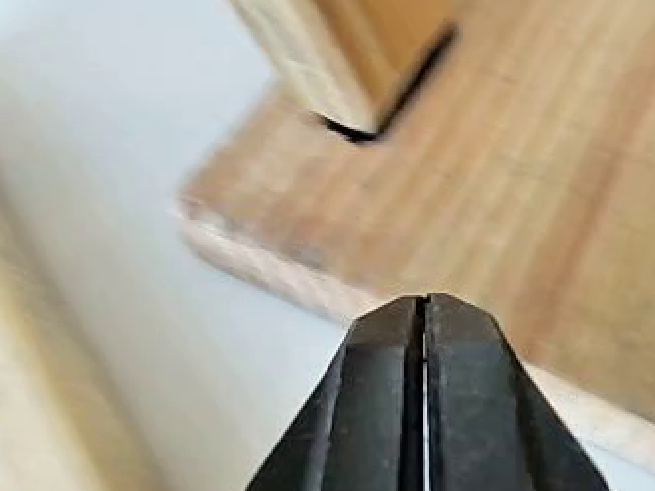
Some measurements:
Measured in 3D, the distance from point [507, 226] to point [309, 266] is 4.3 cm.
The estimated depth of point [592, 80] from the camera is 13.7 cm.
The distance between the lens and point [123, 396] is 13.4 cm.
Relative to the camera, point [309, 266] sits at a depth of 12.9 cm.
